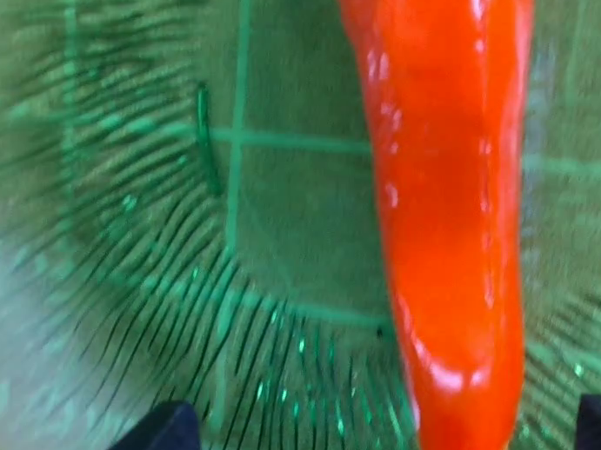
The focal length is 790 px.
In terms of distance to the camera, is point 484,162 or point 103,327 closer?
point 484,162

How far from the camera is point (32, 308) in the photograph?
0.211m

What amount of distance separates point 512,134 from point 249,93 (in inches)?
2.81

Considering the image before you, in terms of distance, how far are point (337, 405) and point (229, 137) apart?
67mm

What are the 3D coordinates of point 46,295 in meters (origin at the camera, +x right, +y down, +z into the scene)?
(-0.065, 0.018, 0.209)

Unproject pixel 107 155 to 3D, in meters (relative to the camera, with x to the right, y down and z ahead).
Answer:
(-0.047, -0.017, 0.199)

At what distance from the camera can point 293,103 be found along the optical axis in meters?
0.179

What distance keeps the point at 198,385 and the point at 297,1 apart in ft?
0.309

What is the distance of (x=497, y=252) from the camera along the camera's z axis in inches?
5.29

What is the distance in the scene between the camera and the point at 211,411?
0.641 ft

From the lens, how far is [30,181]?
20.5 cm

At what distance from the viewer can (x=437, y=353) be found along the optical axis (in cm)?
13.7

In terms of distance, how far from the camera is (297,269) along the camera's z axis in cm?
18.2

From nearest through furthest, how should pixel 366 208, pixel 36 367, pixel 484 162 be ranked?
pixel 484 162, pixel 366 208, pixel 36 367

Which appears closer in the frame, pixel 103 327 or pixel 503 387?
pixel 503 387

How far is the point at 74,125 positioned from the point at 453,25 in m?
0.110

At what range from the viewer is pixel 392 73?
131 millimetres

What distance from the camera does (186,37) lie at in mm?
187

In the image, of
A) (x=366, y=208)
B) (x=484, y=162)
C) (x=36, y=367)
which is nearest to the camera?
(x=484, y=162)

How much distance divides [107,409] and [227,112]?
0.083 meters

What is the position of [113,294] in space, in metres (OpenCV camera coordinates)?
(-0.047, 0.018, 0.202)

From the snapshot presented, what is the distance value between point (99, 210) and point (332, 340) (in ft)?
0.223

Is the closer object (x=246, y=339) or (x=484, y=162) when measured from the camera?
(x=484, y=162)
